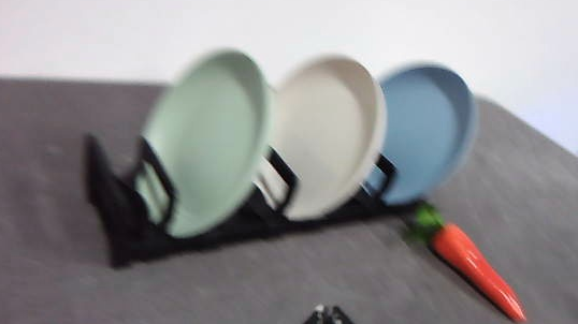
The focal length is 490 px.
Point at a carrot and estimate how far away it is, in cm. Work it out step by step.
Location: (450, 243)
Opposite edges: (418, 211), (526, 319)
Size in pixels = sqrt((526 - 418)^2 + (319 - 211)^2) = 153 px
Real size: about 18.0 cm
Depth = focal length * real size / size in pixels = 490 * 18.0 / 153 = 57.6 cm
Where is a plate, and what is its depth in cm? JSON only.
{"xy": [206, 130], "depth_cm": 51.6}
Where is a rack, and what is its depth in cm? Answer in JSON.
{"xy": [138, 239], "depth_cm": 46.4}
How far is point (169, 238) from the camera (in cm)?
47.9
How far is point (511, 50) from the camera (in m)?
1.160
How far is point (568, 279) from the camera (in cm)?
65.8
